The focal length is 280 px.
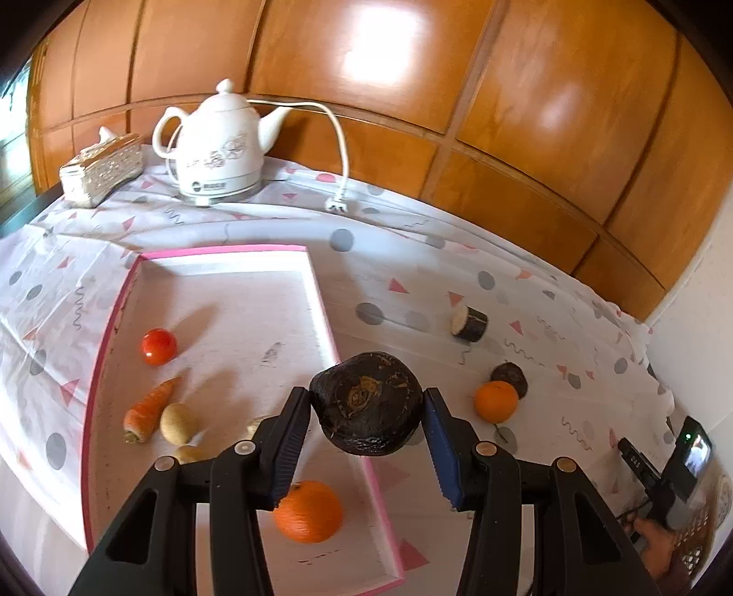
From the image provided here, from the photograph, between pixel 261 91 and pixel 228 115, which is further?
pixel 261 91

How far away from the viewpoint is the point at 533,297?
398 millimetres

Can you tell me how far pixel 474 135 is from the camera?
1.226ft

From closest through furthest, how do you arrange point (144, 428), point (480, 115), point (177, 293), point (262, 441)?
1. point (262, 441)
2. point (144, 428)
3. point (177, 293)
4. point (480, 115)

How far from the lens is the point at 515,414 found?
0.246m

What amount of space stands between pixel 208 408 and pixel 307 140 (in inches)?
18.17

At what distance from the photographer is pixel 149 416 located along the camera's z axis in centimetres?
13.9

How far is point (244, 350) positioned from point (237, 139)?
0.308 m

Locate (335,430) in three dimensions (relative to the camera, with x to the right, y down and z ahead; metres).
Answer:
(-0.011, 0.043, 0.103)

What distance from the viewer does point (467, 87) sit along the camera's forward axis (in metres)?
0.318

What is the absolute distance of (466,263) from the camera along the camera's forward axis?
389 mm

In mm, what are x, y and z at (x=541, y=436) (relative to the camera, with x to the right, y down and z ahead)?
(186, 123, 233)

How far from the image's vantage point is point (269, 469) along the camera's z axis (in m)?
0.068

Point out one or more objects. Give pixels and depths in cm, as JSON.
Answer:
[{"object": "pink-edged tray", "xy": [286, 306], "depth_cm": 25.6}, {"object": "dark round fruit", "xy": [365, 404], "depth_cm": 10.4}, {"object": "carrot", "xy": [149, 408], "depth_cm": 14.1}, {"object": "tomato", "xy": [158, 346], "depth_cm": 16.8}, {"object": "white kettle", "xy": [216, 147], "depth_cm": 29.9}, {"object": "orange", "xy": [308, 511], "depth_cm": 11.7}]

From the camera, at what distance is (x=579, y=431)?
0.250 meters

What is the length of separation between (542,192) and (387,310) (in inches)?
15.81

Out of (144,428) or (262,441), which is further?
(144,428)

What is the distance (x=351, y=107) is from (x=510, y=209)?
1.122 ft
